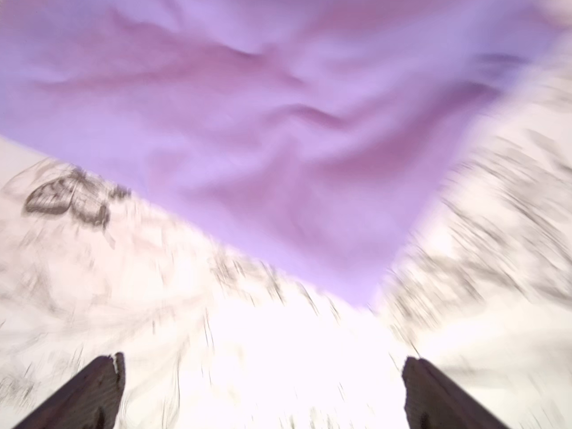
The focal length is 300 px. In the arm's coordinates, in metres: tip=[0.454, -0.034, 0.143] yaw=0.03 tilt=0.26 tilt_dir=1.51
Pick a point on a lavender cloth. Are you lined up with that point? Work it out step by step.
Lavender cloth: pixel (271, 83)
Spot straight below the gripper: (259, 258)
Error right in the picture: about 0.009 m
Error up in the picture: about 0.098 m
Picture right, in the arm's axes = (cos(yaw), sin(yaw)) = (cos(0.03), sin(0.03)) = (1.000, 0.030)
Picture up, in the arm's axes = (-sin(yaw), cos(yaw)) = (-0.030, 1.000)
Move = error right * picture right + error up * picture up = 0.009 * (1.000, 0.030) + 0.098 * (-0.030, 1.000) = (0.006, 0.098) m
Target = tip + move = (0.454, -0.034) + (0.006, 0.098) = (0.460, 0.064) m
Length of the move = sqrt(0.006^2 + 0.098^2) = 0.098 m
Lined up (within 0.02 m)? 0.098 >= 0.02, so no
